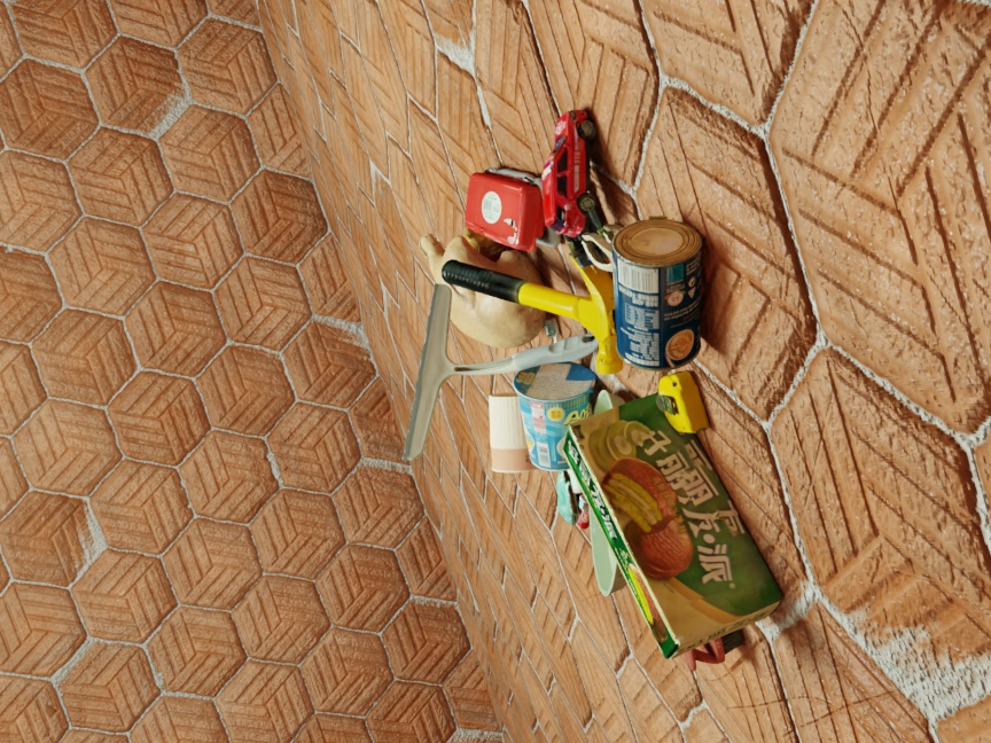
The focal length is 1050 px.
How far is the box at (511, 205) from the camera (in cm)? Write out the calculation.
Opposite edges: (508, 169), (508, 248)
Actual size: about 9.5 cm
Apparent size = 248 - 169 = 79 px
Distance = focal length * actual size / apparent size = 1050 * 9.5 / 79 = 126.3 cm
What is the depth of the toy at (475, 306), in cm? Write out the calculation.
Opposite edges: (431, 275), (540, 275)
Actual size: about 14.1 cm
Apparent size = 540 - 431 = 109 px
Distance = focal length * actual size / apparent size = 1050 * 14.1 / 109 = 135.8 cm
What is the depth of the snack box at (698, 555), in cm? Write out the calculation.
Opposite edges: (614, 407), (727, 633)
Actual size: about 24.2 cm
Apparent size = sqrt((727 - 614)^2 + (633 - 407)^2) = 253 px
Distance = focal length * actual size / apparent size = 1050 * 24.2 / 253 = 100.4 cm
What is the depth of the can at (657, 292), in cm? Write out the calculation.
Opposite edges: (657, 217), (657, 369)
Actual size: about 13.0 cm
Apparent size = 369 - 217 = 152 px
Distance = focal length * actual size / apparent size = 1050 * 13.0 / 152 = 89.8 cm
